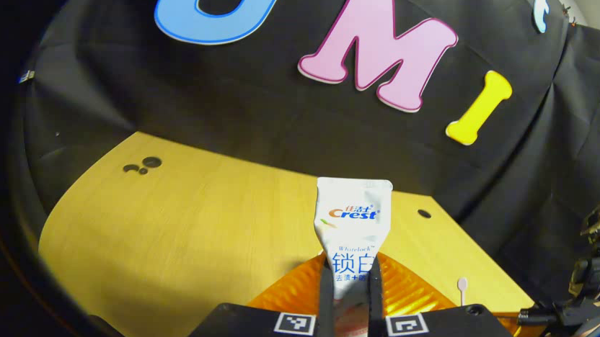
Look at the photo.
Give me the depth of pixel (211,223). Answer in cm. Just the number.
42.2
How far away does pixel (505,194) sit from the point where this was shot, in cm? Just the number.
68.9
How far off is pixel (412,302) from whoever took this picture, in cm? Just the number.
7.7
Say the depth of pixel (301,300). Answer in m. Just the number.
0.090
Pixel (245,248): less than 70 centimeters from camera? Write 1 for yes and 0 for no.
1
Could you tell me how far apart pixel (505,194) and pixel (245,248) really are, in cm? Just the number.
100.8
